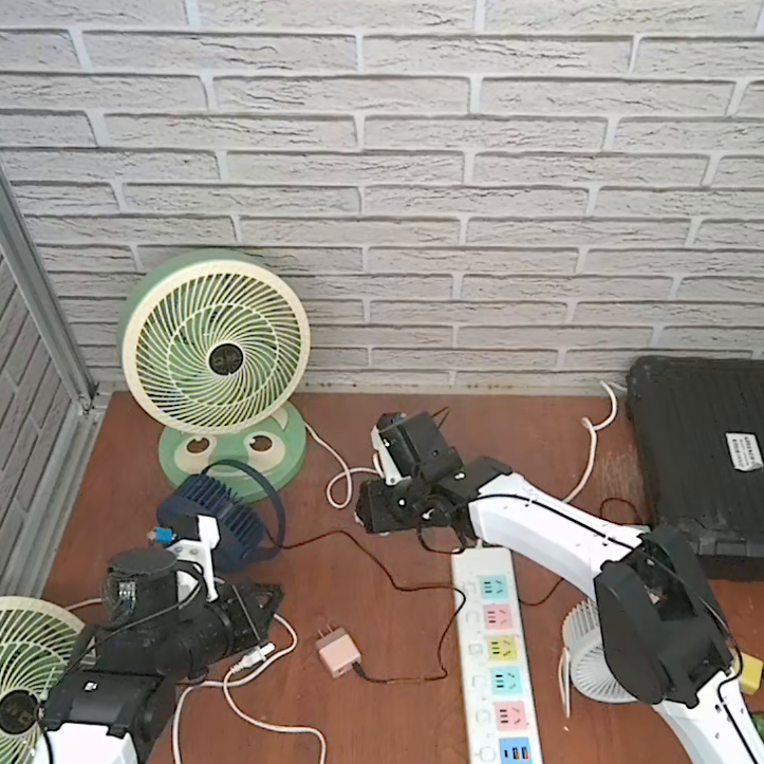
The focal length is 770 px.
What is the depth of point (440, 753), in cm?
87.3
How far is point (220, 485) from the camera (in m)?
0.95
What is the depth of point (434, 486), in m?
0.80
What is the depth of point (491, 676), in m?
0.90
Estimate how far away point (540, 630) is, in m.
0.97
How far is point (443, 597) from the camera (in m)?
0.99
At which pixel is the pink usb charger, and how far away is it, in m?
(337, 648), 0.926 m
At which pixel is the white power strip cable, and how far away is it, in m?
(600, 427), 1.189 m
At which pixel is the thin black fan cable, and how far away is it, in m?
(316, 539), 1.020 m
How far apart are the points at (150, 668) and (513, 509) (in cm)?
35.0
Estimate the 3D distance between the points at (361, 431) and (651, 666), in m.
0.67
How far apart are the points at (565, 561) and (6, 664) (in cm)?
56.4
